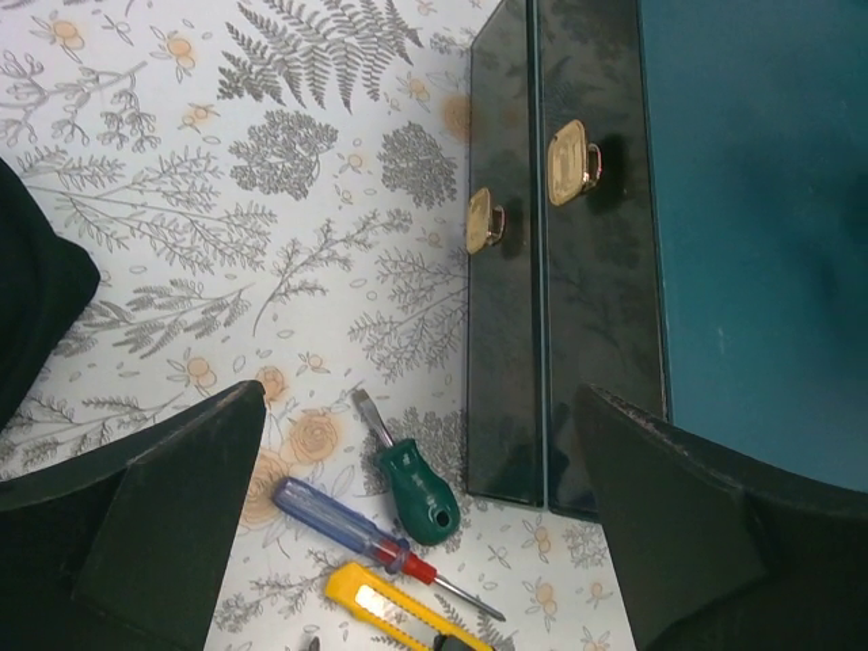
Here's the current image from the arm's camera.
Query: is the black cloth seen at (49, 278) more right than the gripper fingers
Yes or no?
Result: no
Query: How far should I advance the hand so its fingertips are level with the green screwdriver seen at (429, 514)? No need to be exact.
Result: Estimated 27 millimetres.
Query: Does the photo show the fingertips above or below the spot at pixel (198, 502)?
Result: The fingertips appear above the spot at pixel (198, 502) in the photo.
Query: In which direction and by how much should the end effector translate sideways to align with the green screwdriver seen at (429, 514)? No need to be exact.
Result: Just about 4 millimetres right.
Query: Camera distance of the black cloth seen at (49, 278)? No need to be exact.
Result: Roughly 248 millimetres.
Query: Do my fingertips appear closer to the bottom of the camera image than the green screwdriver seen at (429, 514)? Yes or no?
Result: No.
